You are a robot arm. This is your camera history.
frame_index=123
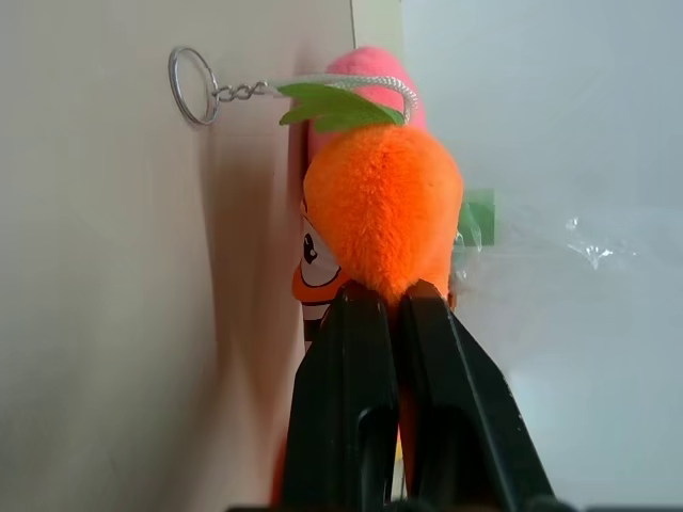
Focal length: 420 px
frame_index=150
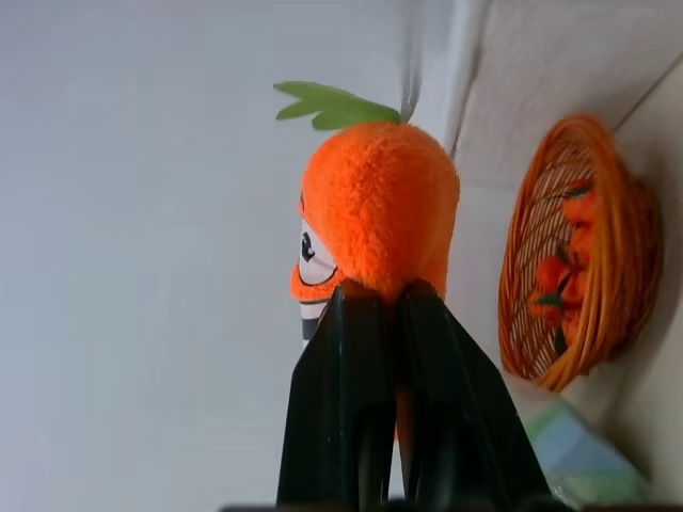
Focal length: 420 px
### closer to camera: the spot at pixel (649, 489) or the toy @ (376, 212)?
Measured from the camera, the closer of the spot at pixel (649, 489) and the toy @ (376, 212) is the toy @ (376, 212).

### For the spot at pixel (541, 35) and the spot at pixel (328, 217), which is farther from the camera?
Checking the spot at pixel (541, 35) against the spot at pixel (328, 217), the farther from the camera turns out to be the spot at pixel (541, 35).

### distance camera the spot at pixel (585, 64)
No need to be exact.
In camera coordinates, the spot at pixel (585, 64) has a depth of 335 mm.

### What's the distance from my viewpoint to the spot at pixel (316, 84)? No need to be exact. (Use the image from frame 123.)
Seen from the camera, the spot at pixel (316, 84) lies at a depth of 99 mm.

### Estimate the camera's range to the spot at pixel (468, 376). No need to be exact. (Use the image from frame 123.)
The spot at pixel (468, 376) sits 64 mm from the camera.

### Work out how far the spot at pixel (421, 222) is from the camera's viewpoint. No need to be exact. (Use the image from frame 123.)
The spot at pixel (421, 222) lies at roughly 85 mm from the camera.

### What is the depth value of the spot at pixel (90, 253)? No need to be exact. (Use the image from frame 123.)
The depth of the spot at pixel (90, 253) is 68 mm.

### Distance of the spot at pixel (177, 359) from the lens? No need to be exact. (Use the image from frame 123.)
The depth of the spot at pixel (177, 359) is 84 mm.

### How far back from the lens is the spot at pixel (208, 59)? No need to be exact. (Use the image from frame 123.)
The spot at pixel (208, 59) lies at roughly 98 mm from the camera.

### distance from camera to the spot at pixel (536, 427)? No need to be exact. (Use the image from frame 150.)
The spot at pixel (536, 427) sits 305 mm from the camera.

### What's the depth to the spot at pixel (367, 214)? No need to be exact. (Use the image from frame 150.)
Looking through the camera, the spot at pixel (367, 214) is about 82 mm away.

